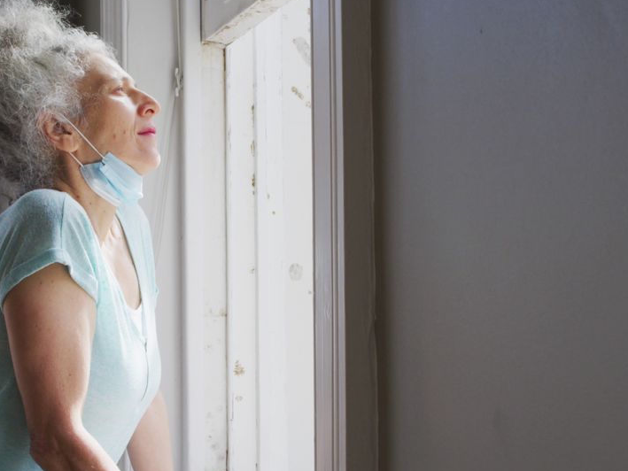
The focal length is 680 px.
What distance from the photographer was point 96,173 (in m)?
1.02

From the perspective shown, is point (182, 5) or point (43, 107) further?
point (182, 5)

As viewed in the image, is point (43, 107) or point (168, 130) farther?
point (168, 130)

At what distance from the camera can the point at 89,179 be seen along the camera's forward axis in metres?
1.02

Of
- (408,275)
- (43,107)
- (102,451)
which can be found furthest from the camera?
(43,107)

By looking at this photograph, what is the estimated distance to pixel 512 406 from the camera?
1.77 ft

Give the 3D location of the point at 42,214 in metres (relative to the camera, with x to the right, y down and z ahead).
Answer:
(-0.34, -0.03, 0.84)

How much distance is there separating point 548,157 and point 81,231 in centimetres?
60

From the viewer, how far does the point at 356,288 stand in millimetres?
673

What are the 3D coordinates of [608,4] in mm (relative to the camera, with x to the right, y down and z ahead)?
(196, -154, 465)

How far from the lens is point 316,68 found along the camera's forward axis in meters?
0.72

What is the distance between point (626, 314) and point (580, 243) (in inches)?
2.3

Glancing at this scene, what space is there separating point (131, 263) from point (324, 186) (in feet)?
1.80

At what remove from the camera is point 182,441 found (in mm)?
1419

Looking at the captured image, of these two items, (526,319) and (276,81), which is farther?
(276,81)

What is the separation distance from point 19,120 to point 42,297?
0.37 m

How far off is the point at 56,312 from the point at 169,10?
946 millimetres

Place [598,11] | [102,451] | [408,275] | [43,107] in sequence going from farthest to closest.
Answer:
1. [43,107]
2. [102,451]
3. [408,275]
4. [598,11]

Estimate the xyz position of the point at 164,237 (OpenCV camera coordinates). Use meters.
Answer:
(-0.33, 0.00, 1.46)

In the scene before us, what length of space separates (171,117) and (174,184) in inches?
5.8

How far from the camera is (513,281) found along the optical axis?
54cm

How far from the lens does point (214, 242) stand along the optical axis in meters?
1.47

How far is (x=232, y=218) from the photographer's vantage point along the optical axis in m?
1.45
